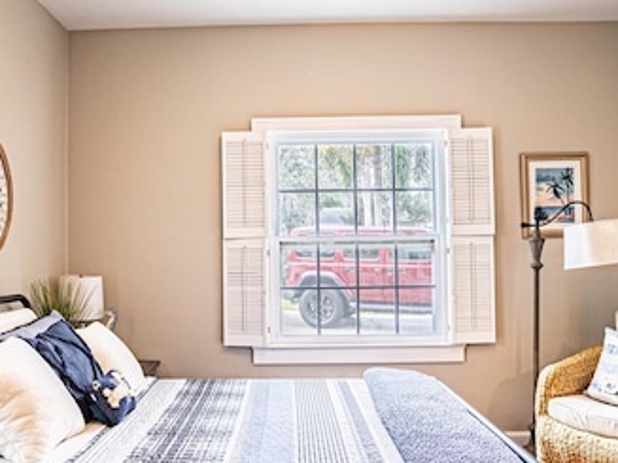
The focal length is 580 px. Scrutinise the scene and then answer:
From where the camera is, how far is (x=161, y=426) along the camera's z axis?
2135mm

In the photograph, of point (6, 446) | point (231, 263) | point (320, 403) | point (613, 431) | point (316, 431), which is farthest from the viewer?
point (231, 263)

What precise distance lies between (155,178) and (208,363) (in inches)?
49.2

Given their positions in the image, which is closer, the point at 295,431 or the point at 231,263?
the point at 295,431

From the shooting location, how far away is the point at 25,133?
10.1 feet

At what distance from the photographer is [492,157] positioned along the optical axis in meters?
3.83

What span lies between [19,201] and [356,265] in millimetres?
2066

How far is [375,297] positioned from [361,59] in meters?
1.54

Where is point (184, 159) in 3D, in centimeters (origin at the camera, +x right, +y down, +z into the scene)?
(-82, -46, 373)

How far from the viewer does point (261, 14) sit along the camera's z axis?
361cm

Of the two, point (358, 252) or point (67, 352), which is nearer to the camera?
point (67, 352)

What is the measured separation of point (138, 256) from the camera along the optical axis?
145 inches

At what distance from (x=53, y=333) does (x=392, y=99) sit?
2.52m

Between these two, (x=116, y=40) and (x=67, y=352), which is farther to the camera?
(x=116, y=40)

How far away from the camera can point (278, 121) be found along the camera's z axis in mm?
3730

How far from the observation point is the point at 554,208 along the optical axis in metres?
3.88

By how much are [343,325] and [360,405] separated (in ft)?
4.45

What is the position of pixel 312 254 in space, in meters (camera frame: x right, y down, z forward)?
(0.01, 0.15, 3.81)

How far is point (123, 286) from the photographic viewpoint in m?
3.66

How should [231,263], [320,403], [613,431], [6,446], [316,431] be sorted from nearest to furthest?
[6,446], [316,431], [320,403], [613,431], [231,263]

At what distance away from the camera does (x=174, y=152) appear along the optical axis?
373 cm

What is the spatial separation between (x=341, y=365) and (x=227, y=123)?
5.66 ft

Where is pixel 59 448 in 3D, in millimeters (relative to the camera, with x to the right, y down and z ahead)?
(-825, 717, 1824)
